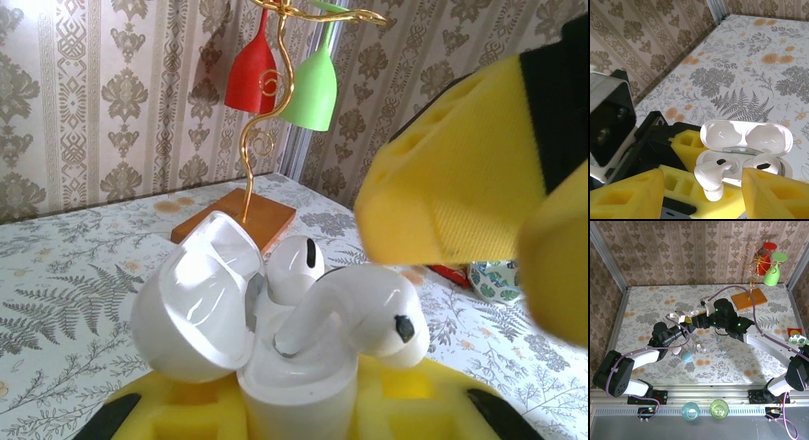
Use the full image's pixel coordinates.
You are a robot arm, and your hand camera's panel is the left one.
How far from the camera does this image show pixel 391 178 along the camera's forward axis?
8.1 cm

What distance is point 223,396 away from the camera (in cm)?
6.1

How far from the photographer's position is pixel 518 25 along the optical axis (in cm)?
58.3

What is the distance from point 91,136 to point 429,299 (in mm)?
541

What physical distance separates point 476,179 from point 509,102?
0.019 m

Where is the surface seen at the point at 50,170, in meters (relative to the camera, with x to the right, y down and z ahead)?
(-0.324, -0.067, 0.466)

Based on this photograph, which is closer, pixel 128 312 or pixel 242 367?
pixel 242 367

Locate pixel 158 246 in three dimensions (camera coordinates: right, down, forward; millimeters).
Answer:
(-185, 35, 477)

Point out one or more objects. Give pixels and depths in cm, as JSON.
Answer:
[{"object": "white charging case", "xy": [294, 394], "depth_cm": 5.4}]

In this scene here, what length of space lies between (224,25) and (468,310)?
0.591m

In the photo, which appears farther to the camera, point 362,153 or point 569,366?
point 362,153

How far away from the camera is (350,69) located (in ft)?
2.508

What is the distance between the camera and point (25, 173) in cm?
44.5

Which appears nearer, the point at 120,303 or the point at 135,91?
the point at 120,303

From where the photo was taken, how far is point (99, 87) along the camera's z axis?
0.470 meters

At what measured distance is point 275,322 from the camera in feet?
0.242

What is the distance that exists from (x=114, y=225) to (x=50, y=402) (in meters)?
0.268

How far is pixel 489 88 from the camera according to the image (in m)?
0.084
